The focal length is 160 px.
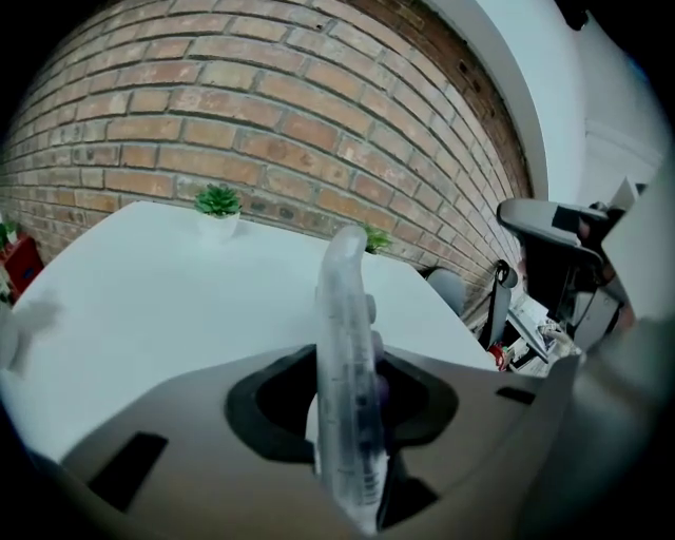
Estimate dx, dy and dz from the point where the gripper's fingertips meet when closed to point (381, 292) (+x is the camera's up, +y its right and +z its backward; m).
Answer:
(0.007, 0.079, -0.192)

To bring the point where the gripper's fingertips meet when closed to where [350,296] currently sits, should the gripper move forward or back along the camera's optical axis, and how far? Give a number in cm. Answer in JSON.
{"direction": "back", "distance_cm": 2.1}

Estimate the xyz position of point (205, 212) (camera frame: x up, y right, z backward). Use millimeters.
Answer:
(79, -184, -178)

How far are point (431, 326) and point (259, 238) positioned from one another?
0.374 metres

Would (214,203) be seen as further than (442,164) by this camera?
No

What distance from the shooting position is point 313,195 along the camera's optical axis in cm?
32.2

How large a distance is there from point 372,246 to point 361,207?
0.111 metres

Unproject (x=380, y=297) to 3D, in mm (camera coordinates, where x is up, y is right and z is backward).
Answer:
(-54, 81, -287)

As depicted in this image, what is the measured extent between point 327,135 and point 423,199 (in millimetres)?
304

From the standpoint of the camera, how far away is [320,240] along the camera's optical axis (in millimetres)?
377

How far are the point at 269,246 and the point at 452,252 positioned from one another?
26.88 inches

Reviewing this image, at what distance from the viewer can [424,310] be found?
314 mm

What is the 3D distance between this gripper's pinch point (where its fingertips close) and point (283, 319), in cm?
9.5

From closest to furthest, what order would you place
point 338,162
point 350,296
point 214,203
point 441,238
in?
point 350,296, point 214,203, point 338,162, point 441,238

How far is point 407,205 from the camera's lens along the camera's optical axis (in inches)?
15.52

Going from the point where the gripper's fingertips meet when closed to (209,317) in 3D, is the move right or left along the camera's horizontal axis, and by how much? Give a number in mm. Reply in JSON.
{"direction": "left", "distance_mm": 138}

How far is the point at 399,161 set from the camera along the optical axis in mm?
317

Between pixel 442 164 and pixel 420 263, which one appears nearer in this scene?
pixel 442 164

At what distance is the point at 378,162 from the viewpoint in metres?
0.310

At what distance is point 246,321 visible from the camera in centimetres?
15.2

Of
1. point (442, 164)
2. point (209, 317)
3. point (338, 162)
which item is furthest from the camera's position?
point (442, 164)

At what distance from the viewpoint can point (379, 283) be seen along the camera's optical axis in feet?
1.083

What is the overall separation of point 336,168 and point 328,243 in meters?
0.171

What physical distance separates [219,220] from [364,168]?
0.977ft

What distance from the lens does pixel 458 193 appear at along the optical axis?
0.410 metres

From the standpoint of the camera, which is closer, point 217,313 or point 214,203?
point 217,313

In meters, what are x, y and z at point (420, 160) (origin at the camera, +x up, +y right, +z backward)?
(0.270, 0.208, -0.325)
